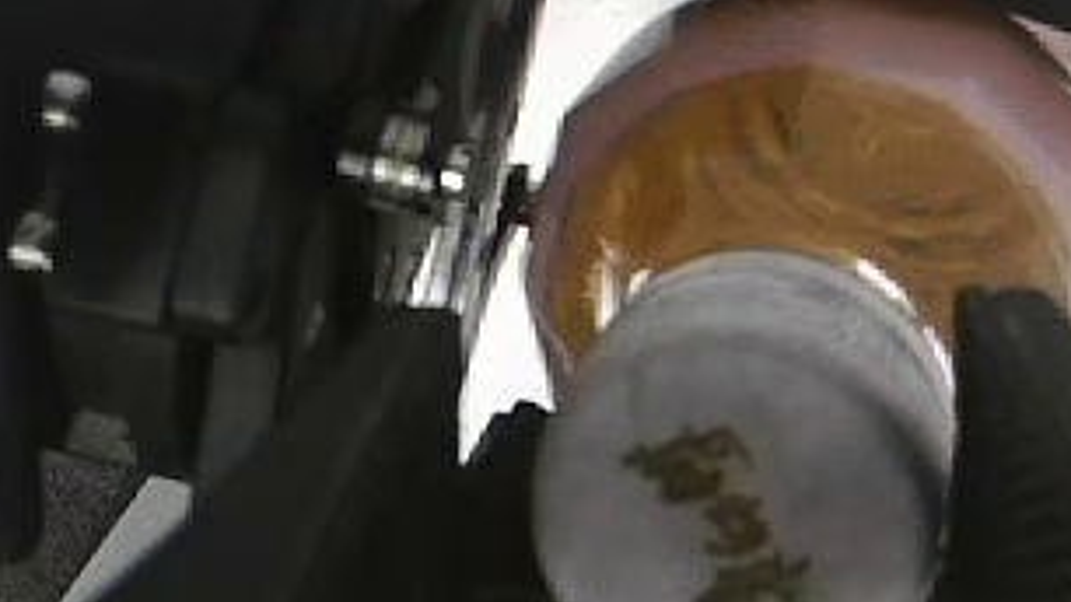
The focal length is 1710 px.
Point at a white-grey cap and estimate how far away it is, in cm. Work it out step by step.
Location: (743, 449)
Endpoints: (540, 458), (944, 504)
Apparent span = √((944 − 540)² + (504 − 458)²) = 407 px
Actual span ≈ 2.8 cm
Depth = focal length × actual span ÷ apparent span = 1710 × 2.8 ÷ 407 = 11.8 cm
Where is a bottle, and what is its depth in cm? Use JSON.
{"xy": [824, 152], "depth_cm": 15.2}
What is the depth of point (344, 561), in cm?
8.7
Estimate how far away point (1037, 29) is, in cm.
17.5
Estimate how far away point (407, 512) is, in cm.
10.0
